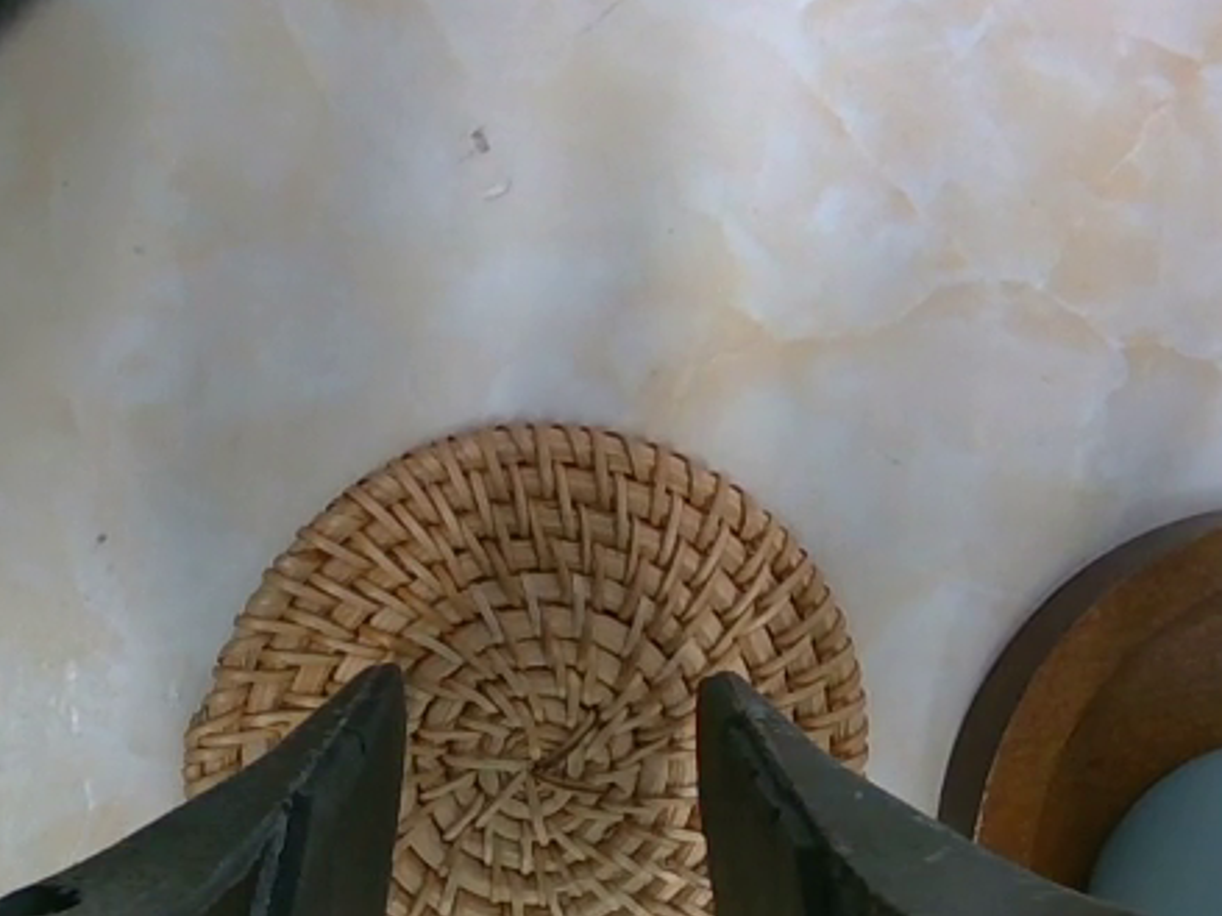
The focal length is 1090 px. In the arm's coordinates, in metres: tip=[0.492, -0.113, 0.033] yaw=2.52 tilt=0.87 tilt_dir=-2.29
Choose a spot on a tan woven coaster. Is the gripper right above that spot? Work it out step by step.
Tan woven coaster: pixel (558, 574)
Where the gripper would land: (545, 695)
Error right in the image ≈ 0.001 m
Error up in the image ≈ 0.017 m
Image right, in the arm's axes = (cos(yaw), sin(yaw)) = (cos(2.52), sin(2.52)) = (-0.813, 0.582)
Image up, in the arm's axes = (-sin(yaw), cos(yaw)) = (-0.582, -0.813)
Move = error right · image right + error up · image up = 0.001 · (-0.813, 0.582) + 0.017 · (-0.582, -0.813) = (-0.011, -0.013) m
Target = tip + move = (0.492, -0.113) + (-0.011, -0.013) = (0.481, -0.126) m
Distance to move = √((-0.011)² + (-0.013)²) = 0.017 m
Lined up (within 0.02 m)? 0.017 < 0.02, so yes
